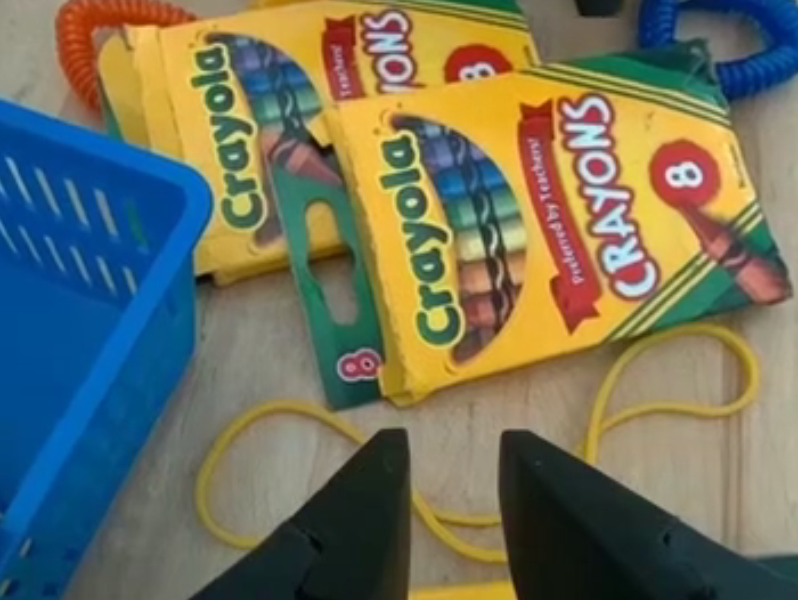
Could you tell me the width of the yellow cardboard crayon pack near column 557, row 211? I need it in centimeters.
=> Approx. 9.3 centimeters.
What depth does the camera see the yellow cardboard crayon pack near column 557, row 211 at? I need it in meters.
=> Approx. 0.169 meters.
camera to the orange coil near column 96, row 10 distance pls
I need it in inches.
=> Approx. 8.1 inches.
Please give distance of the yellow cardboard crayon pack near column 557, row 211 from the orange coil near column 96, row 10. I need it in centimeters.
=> Approx. 14.0 centimeters.
